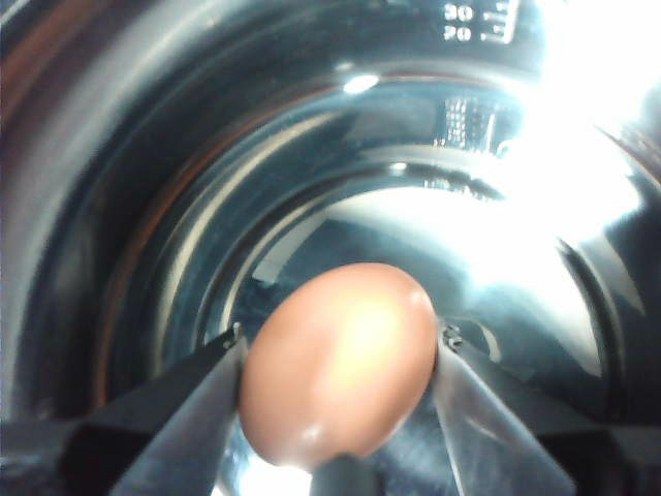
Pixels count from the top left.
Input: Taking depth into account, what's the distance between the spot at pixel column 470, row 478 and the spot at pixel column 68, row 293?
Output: Approximately 12.3cm
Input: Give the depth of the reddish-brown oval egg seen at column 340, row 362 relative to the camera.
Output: Approximately 10.3cm
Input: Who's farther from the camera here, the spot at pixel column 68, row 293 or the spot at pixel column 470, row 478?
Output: The spot at pixel column 68, row 293
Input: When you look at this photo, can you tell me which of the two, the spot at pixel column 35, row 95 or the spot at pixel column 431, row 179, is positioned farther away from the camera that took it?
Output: The spot at pixel column 431, row 179
